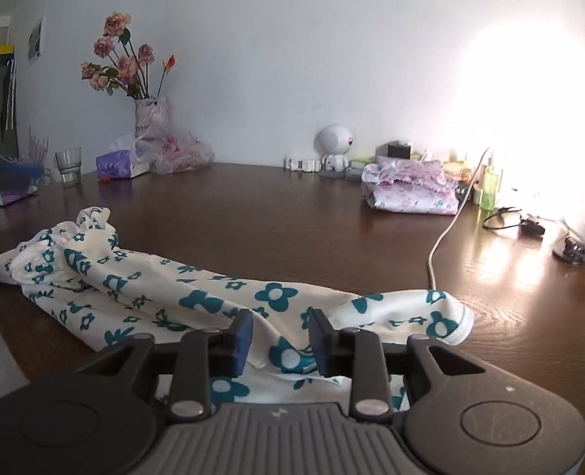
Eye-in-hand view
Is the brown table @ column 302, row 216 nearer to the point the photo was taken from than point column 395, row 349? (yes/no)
no
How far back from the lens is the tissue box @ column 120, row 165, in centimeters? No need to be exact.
77 centimeters
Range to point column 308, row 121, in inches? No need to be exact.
32 inches
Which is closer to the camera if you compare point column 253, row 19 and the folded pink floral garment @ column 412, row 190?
the folded pink floral garment @ column 412, row 190
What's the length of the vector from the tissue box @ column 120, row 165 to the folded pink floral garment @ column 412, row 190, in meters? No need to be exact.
0.74 meters
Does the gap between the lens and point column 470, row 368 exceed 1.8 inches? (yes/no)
yes
